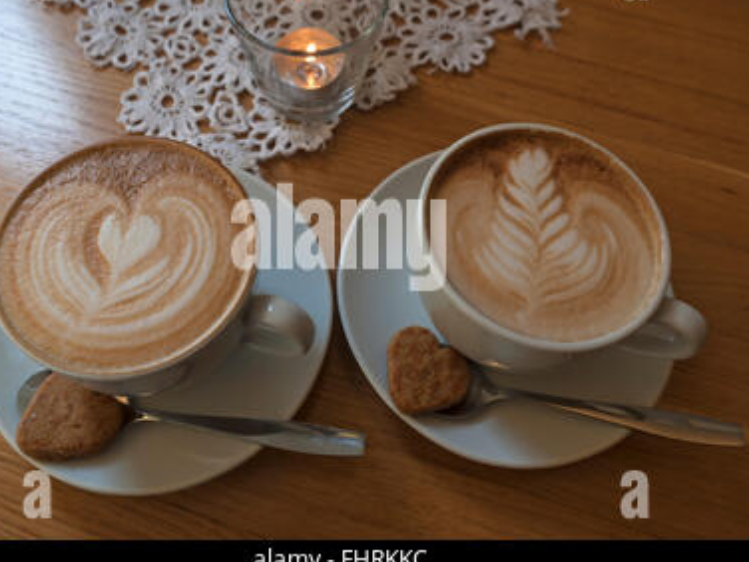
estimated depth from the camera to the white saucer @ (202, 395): 354 mm
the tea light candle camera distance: 430 mm
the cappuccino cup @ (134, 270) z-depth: 333 mm
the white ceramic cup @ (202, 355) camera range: 329 mm
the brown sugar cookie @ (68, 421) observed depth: 335 mm
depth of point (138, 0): 464 mm
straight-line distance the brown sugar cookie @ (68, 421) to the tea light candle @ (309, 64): 215 mm
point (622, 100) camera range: 443 mm
